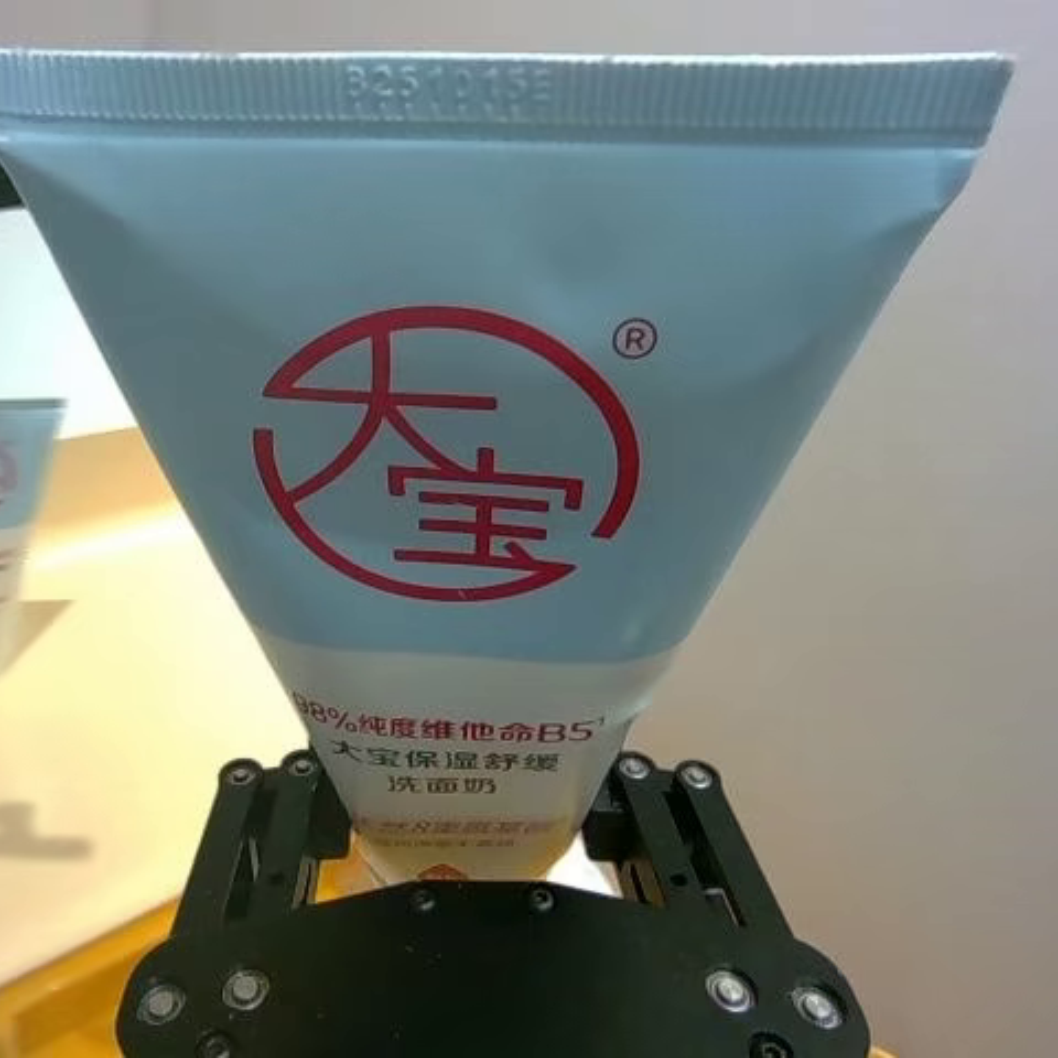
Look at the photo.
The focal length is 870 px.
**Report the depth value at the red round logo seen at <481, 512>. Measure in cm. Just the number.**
8.7

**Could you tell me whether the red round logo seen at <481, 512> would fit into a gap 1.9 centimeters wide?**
no

